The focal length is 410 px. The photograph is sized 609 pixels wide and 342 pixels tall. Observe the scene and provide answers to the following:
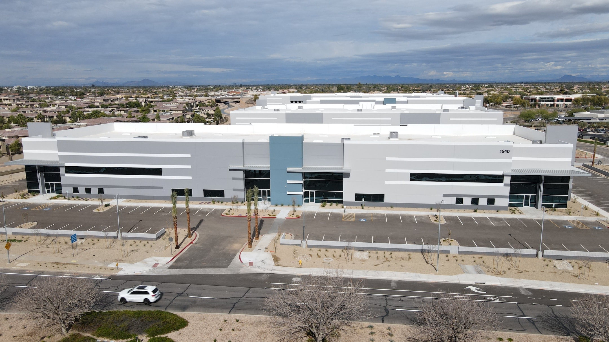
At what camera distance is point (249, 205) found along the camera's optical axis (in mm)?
40562

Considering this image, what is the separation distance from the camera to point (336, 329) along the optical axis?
86.1ft

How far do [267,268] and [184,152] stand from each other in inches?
1019

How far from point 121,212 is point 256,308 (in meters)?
30.3

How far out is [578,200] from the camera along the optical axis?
186 ft

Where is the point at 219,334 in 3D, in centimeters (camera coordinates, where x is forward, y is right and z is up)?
(2614, -546, -1048)

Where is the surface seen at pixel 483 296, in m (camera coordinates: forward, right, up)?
(31.19, 13.69, -9.61)

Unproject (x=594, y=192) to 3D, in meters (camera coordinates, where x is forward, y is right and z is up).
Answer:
(61.53, 43.68, -3.23)

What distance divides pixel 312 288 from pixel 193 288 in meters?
12.1

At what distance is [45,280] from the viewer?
1081 inches

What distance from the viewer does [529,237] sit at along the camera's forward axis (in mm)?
42969

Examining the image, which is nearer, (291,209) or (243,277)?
(243,277)

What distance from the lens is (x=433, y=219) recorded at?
160 feet

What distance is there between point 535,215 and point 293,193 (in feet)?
98.7

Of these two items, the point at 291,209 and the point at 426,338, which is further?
the point at 291,209

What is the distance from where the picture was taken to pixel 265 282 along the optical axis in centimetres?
3381

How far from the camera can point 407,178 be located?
52.8 metres

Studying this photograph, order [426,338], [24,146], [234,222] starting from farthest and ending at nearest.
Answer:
[24,146], [234,222], [426,338]

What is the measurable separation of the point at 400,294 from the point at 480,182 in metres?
26.4

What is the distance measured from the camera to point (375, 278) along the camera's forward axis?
34.4m

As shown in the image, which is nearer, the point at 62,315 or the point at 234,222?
the point at 62,315

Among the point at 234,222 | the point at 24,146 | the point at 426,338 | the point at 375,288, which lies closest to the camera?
the point at 426,338

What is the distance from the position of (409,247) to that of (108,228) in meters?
32.9
